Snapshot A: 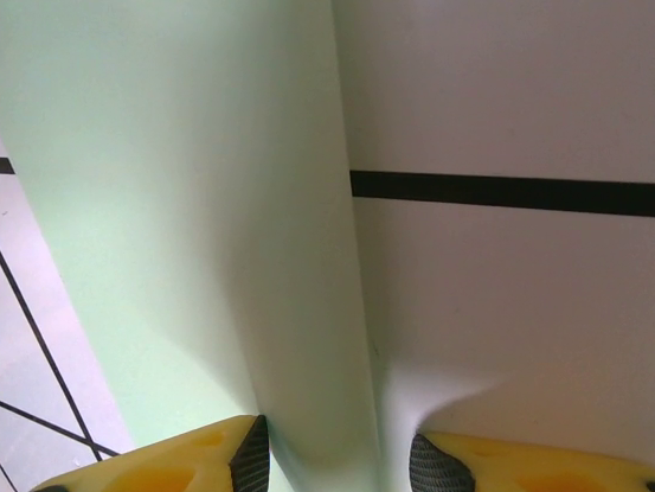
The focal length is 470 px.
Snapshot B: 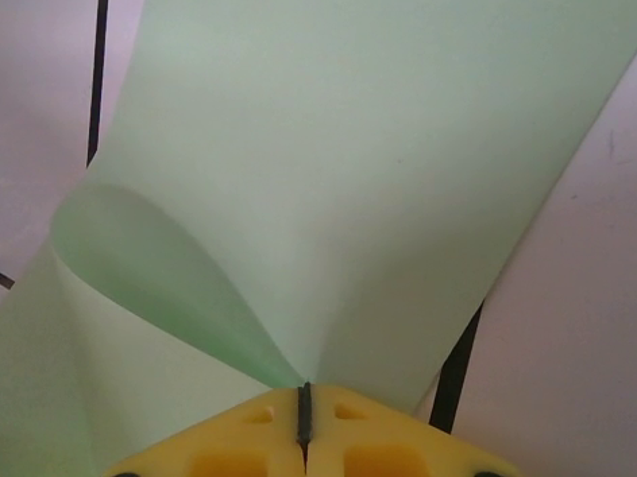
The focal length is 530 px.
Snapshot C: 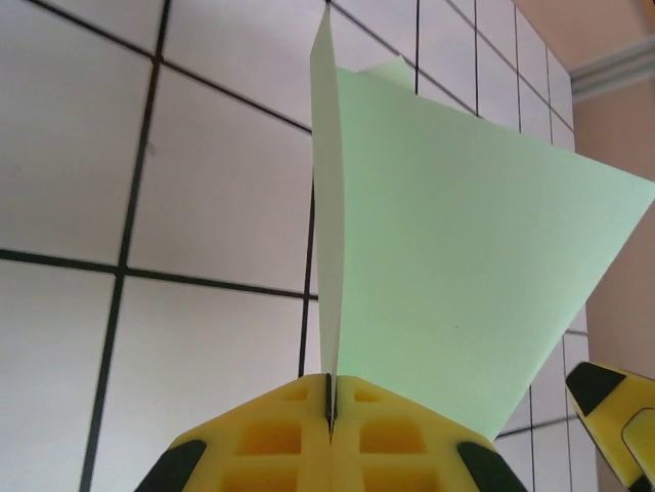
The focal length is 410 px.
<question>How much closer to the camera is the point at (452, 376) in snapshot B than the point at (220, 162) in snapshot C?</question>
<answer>113 millimetres.</answer>
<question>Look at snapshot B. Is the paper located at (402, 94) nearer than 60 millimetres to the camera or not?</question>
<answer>No.</answer>
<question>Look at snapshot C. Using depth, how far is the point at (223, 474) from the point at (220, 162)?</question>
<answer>170 millimetres.</answer>
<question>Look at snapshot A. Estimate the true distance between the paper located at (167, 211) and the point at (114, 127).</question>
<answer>15 millimetres.</answer>
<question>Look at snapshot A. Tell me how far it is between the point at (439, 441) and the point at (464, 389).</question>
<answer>13 millimetres.</answer>
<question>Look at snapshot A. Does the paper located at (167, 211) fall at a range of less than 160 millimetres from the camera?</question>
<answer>Yes.</answer>
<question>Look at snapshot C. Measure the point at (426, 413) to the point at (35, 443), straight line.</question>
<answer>145 millimetres.</answer>
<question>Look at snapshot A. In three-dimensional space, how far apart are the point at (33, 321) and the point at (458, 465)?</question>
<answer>118 millimetres.</answer>
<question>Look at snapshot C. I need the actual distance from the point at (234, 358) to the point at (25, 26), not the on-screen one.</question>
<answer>162 millimetres.</answer>
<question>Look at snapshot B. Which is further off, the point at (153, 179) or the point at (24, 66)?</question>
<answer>The point at (24, 66).</answer>
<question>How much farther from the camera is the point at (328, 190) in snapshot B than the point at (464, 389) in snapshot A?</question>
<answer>32 millimetres.</answer>
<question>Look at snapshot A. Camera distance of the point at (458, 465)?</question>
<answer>68 millimetres.</answer>
